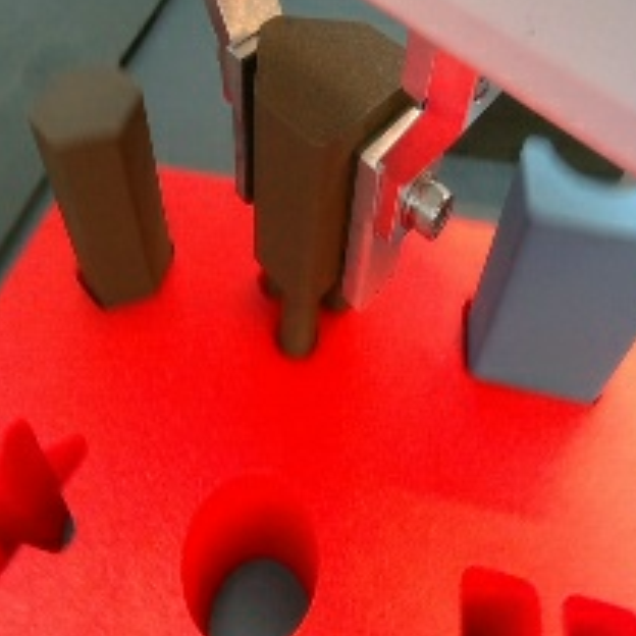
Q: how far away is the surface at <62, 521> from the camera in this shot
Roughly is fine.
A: about 16 cm
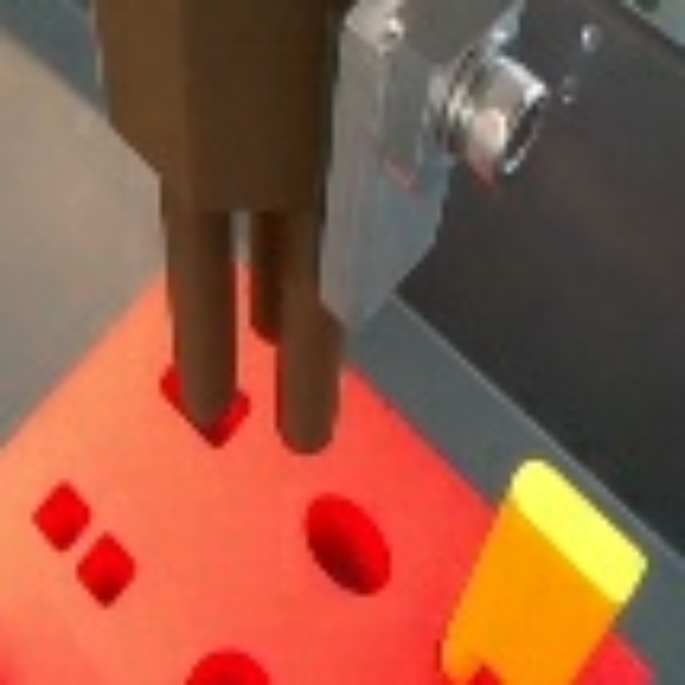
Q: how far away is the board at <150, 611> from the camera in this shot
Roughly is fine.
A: about 37 cm
